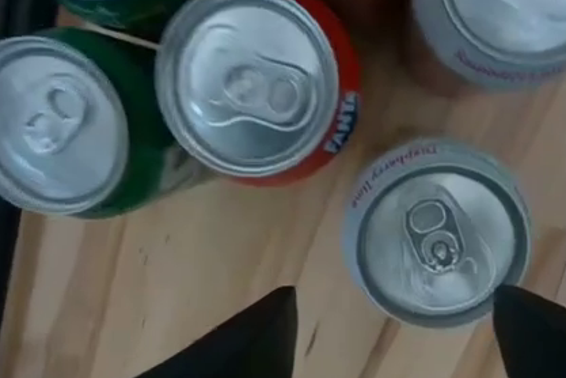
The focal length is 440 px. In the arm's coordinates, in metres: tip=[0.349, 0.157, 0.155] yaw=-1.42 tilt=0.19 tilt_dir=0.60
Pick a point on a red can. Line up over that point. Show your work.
Red can: at (253, 82)
Spot straight below the gripper: (390, 273)
Error right in the image ≈ -0.041 m
Error up in the image ≈ 0.059 m
Image right, in the arm's axes = (cos(yaw), sin(yaw)) = (cos(-1.42), sin(-1.42)) = (0.150, -0.989)
Image up, in the arm's axes = (-sin(yaw), cos(yaw)) = (0.989, 0.150)
Move = error right × image right + error up × image up = -0.041 × (0.150, -0.989) + 0.059 × (0.989, 0.150) = (0.052, 0.049) m
Target = tip + move = (0.349, 0.157) + (0.052, 0.049) = (0.401, 0.206) m
Length of the move = √(0.052² + 0.049²) = 0.071 m
Lined up before moving (within 0.02 m)? 0.071 ≥ 0.02, so no
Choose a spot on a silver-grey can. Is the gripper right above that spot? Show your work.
Silver-grey can: at (437, 234)
Spot straight below the gripper: (390, 273)
Error right in the image ≈ 0.014 m
Error up in the image ≈ 0.013 m
Image right, in the arm's axes = (cos(yaw), sin(yaw)) = (cos(-1.42), sin(-1.42)) = (0.150, -0.989)
Image up, in the arm's axes = (-sin(yaw), cos(yaw)) = (0.989, 0.150)
Move = error right × image right + error up × image up = 0.014 × (0.150, -0.989) + 0.013 × (0.989, 0.150) = (0.015, -0.012) m
Target = tip + move = (0.349, 0.157) + (0.015, -0.012) = (0.364, 0.145) m
Length of the move = √(0.015² + (-0.012)²) = 0.019 m
Lined up (within 0.02 m)? 0.019 < 0.02, so yes
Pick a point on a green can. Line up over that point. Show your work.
Green can: at (49, 123)
Spot straight below the gripper: (390, 273)
Error right in the image ≈ -0.107 m
Error up in the image ≈ 0.049 m
Image right, in the arm's axes = (cos(yaw), sin(yaw)) = (cos(-1.42), sin(-1.42)) = (0.150, -0.989)
Image up, in the arm's axes = (-sin(yaw), cos(yaw)) = (0.989, 0.150)
Move = error right × image right + error up × image up = -0.107 × (0.150, -0.989) + 0.049 × (0.989, 0.150) = (0.032, 0.113) m
Target = tip + move = (0.349, 0.157) + (0.032, 0.113) = (0.381, 0.270) m
Length of the move = √(0.032² + 0.113²) = 0.117 m
Lined up before moving (within 0.02 m)? 0.117 ≥ 0.02, so no
